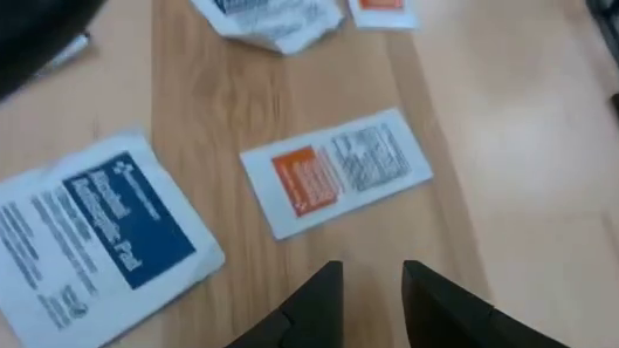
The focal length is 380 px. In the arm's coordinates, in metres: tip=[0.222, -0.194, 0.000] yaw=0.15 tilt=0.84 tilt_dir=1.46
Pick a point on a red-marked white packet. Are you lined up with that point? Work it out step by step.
Red-marked white packet: pixel (321, 174)
Where the gripper would land if it went straight down: (364, 289)
Error right in the image: about -0.015 m
Error up in the image: about 0.038 m
Image right, in the arm's axes = (cos(yaw), sin(yaw)) = (cos(0.15), sin(0.15)) = (0.989, 0.149)
Image up, in the arm's axes = (-sin(yaw), cos(yaw)) = (-0.149, 0.989)
Move = error right * image right + error up * image up = -0.015 * (0.989, 0.149) + 0.038 * (-0.149, 0.989) = (-0.020, 0.035) m
New position = tip + move = (0.222, -0.194) + (-0.020, 0.035) = (0.202, -0.159) m
Length of the move = sqrt((-0.020)^2 + 0.035^2) = 0.040 m
Lined up (within 0.02 m)? 0.040 >= 0.02, so no
